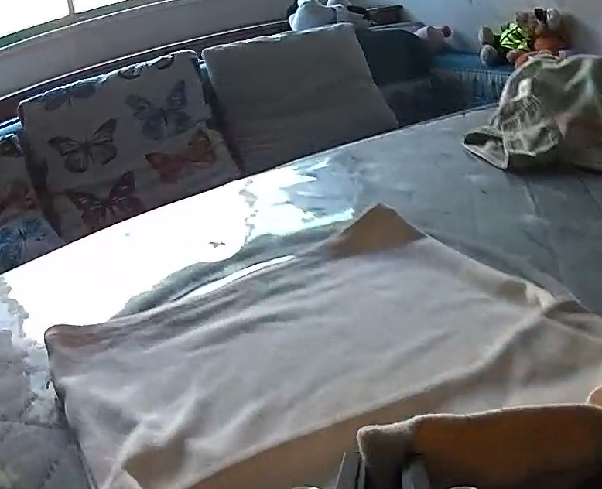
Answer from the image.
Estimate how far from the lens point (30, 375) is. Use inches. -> Maybe 14.2 in.
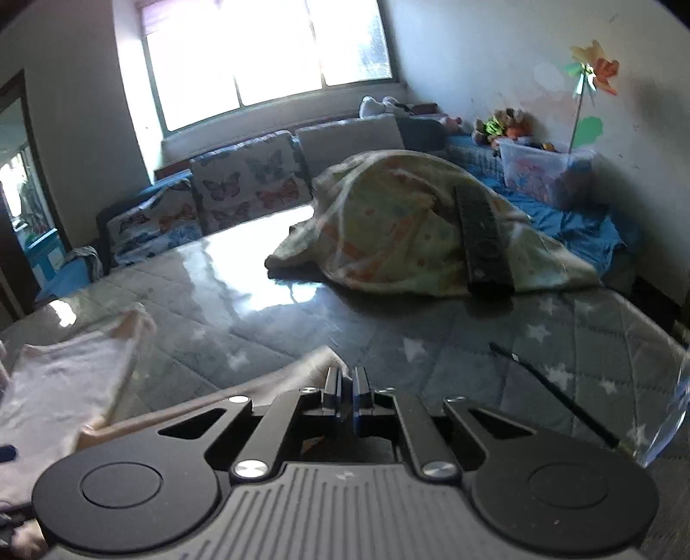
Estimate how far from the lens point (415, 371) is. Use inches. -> Maybe 8.3 in.
